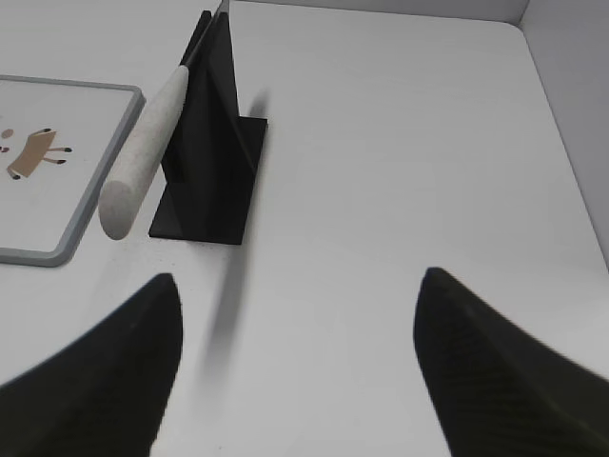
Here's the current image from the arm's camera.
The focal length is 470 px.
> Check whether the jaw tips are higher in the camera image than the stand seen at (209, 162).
No.
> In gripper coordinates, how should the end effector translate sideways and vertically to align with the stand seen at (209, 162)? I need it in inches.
Left: 2.7 inches / down: 1.8 inches.
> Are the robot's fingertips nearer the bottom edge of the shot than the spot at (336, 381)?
No.
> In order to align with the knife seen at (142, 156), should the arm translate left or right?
Left.
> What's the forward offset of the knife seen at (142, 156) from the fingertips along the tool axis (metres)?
~0.140 metres.
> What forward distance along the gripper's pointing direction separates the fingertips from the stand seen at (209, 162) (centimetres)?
~26.1 centimetres.
